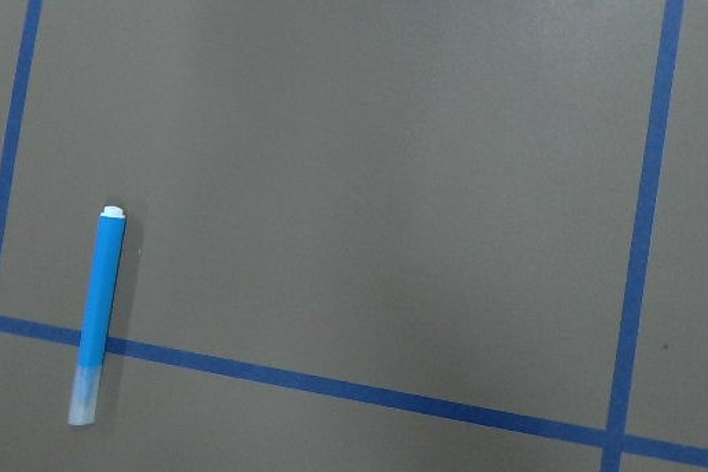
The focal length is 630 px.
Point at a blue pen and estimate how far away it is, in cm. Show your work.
Location: (110, 227)
Edge pixels: (80, 424), (114, 207)
Size in pixels = sqrt((114 - 80)^2 + (424 - 207)^2) = 220 px
Actual size ≈ 13.5 cm
Depth = focal length * actual size / size in pixels = 630 * 13.5 / 220 = 38.7 cm
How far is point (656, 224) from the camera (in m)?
0.364
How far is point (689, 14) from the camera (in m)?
0.369
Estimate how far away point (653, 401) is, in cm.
35.8
